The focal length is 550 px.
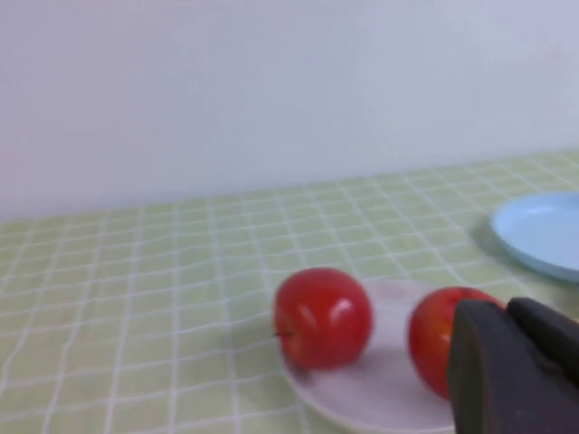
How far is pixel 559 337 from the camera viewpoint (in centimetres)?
9.2

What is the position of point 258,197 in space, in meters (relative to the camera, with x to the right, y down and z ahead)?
(-0.039, -0.044, 0.765)

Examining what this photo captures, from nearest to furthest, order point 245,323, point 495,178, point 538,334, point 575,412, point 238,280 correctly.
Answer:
point 575,412 < point 538,334 < point 245,323 < point 238,280 < point 495,178

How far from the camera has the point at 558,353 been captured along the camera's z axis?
0.087 m

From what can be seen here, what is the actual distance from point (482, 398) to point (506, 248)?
21.20 inches

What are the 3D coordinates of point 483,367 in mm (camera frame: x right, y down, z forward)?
(30, 21, 83)

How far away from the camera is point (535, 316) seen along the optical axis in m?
0.101

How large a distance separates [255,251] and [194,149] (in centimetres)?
20.4

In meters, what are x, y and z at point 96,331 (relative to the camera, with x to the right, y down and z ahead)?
(-0.177, 0.095, 0.515)

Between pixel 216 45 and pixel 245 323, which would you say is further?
pixel 216 45

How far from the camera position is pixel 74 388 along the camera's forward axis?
17.60 inches

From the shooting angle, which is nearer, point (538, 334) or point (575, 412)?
point (575, 412)

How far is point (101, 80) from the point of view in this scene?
693 millimetres

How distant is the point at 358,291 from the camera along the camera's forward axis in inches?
16.43

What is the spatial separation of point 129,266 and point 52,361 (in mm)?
161

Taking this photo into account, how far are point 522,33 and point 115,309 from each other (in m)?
0.617

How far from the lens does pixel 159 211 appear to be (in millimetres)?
751

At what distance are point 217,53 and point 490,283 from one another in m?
0.426

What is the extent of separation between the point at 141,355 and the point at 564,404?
0.442 m

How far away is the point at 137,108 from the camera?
28.13 inches

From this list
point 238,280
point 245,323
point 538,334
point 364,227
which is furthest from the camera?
point 364,227

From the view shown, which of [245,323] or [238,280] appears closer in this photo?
[245,323]

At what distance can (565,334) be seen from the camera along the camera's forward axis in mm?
93
